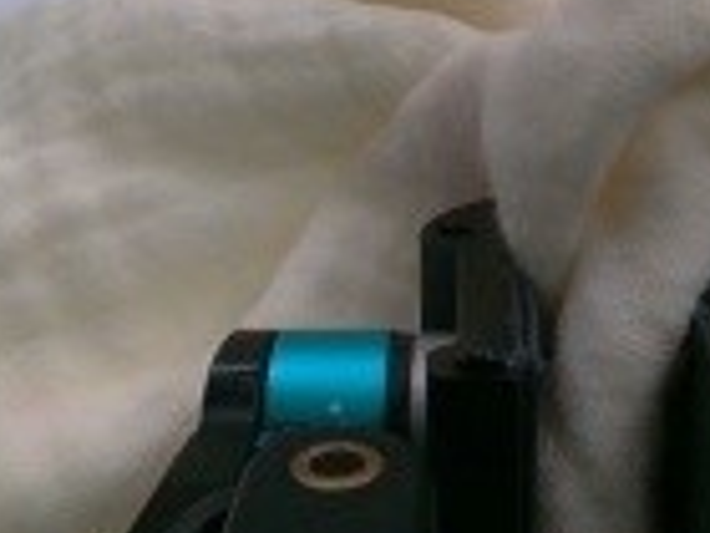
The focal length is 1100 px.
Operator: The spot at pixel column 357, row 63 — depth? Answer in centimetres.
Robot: 13.7
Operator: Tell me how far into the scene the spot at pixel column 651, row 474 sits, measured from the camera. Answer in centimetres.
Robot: 9.0
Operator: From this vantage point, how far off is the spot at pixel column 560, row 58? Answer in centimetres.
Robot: 9.5
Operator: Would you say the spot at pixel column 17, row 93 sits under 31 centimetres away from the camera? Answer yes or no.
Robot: Yes
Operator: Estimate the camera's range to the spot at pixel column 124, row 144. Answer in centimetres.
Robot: 15.1
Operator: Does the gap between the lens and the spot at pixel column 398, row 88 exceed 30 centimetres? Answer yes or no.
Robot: No
